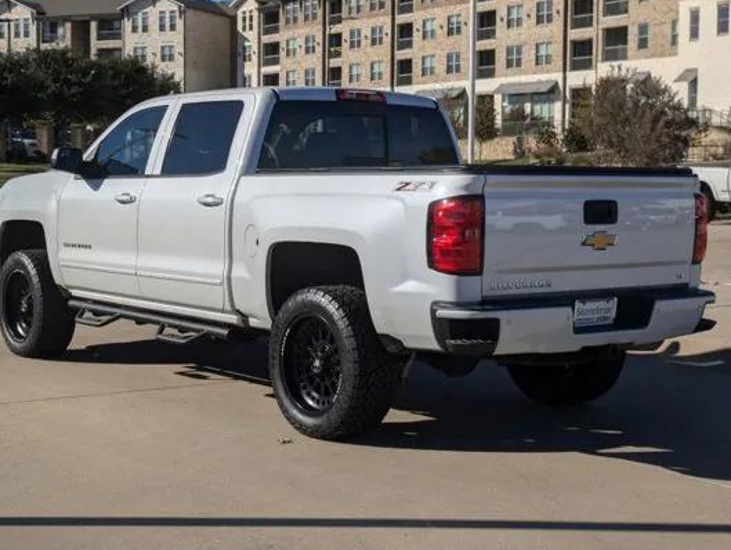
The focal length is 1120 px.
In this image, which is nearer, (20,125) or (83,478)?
(83,478)

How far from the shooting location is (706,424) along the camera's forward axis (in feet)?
23.3

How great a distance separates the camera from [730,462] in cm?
621

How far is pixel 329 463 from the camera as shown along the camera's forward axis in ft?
19.6

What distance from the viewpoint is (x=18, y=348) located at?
355 inches

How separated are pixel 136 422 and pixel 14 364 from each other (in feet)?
7.72

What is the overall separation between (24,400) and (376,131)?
3.03m

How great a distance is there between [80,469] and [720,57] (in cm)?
6054

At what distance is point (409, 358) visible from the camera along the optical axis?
249 inches

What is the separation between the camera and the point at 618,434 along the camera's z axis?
6.84 m

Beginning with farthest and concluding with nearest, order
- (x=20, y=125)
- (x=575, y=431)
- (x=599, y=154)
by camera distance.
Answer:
(x=20, y=125) → (x=599, y=154) → (x=575, y=431)

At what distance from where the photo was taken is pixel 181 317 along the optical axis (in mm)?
7629

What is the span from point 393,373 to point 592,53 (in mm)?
68264

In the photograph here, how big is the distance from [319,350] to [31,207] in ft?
11.8

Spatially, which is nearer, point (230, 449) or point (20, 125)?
point (230, 449)

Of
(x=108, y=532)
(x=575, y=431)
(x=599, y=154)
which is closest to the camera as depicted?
(x=108, y=532)

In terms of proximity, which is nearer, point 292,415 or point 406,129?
point 292,415

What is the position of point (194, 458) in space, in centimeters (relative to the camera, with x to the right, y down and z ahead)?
(-92, 99, 605)

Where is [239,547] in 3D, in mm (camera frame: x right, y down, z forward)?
(-521, 1131, 4655)

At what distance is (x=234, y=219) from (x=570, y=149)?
5456 cm

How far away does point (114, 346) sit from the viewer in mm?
9801

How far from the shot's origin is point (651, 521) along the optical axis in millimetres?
5109

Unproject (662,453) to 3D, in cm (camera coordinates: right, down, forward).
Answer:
(168, 101, 637)
